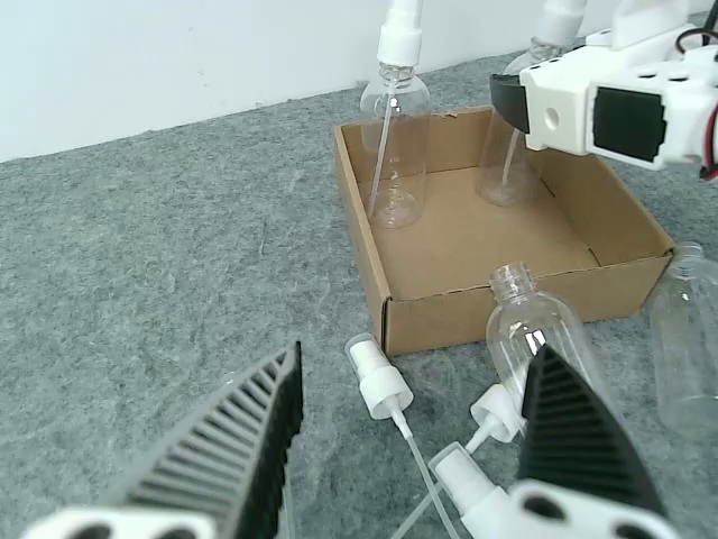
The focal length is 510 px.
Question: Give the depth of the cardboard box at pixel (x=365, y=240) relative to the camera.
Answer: approximately 11.6 in

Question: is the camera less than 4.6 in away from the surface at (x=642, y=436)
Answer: no

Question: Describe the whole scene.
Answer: An open cardboard box on a grey, felt-like surface holds two clear bottles fitted with white tops, while uncapped clear bottles and loose white pump or spray tops with thin tubes lie outside it. Black ridged gripper fingers show at the bottom of the view, and part of another white and black robot arm reaches in from the upper right. A white wall or panel is behind the surface.

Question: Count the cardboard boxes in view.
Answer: There is one cardboard box.

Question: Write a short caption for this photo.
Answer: Robot grippers working with clear bottles and white tops

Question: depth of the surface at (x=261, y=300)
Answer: approximately 12.7 in

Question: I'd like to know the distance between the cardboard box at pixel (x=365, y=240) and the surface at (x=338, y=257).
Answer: approximately 2.1 in

